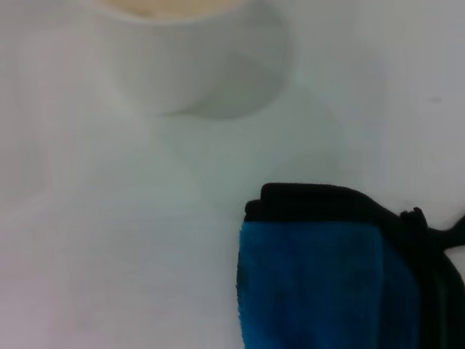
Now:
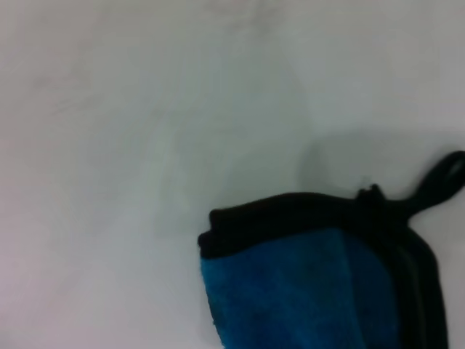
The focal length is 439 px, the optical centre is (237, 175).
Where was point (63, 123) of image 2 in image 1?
out of view
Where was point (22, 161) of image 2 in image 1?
out of view
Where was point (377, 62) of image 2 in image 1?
out of view
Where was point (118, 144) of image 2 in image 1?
out of view
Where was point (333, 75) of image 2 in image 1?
out of view
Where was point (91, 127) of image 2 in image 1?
out of view
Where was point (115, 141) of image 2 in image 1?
out of view
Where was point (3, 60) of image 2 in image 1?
out of view
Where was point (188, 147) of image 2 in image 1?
out of view
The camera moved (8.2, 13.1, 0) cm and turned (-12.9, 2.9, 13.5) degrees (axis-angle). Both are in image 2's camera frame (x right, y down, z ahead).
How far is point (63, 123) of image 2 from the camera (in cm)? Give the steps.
Same point in image 1: out of view, so can't triangulate
Estimated depth ≈ 17.5 cm
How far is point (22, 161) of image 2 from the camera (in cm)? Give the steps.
Same point in image 1: out of view, so can't triangulate
Estimated depth ≈ 17.2 cm
